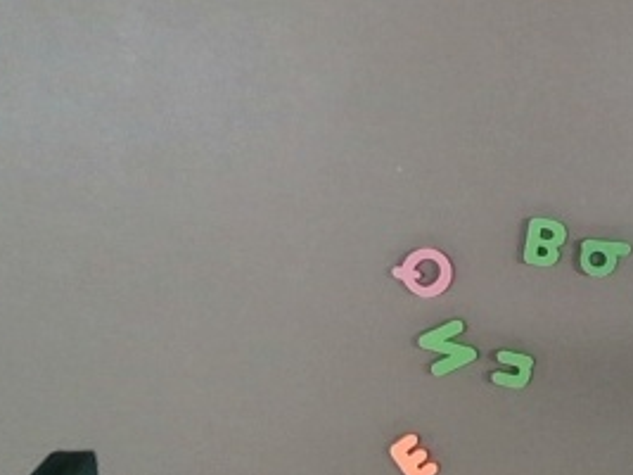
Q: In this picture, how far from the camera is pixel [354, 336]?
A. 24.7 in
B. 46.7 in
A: A. 24.7 in
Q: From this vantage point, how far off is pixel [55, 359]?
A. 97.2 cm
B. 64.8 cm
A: B. 64.8 cm
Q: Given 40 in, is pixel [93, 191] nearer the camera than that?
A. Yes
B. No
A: A. Yes
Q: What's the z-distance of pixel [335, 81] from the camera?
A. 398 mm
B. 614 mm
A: B. 614 mm
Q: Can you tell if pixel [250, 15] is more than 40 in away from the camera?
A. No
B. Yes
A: A. No
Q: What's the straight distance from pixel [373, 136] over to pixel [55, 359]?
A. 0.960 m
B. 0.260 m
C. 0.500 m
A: B. 0.260 m
